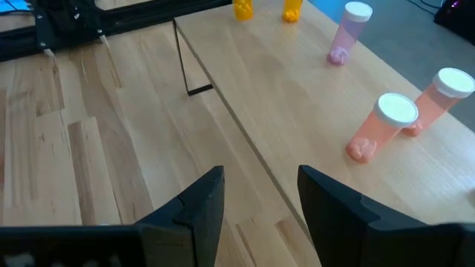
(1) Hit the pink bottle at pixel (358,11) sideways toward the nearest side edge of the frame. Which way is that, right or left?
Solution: Right
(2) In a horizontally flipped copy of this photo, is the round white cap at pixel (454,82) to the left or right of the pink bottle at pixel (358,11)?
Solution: Left
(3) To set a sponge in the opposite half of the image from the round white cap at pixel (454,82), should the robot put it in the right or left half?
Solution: Left
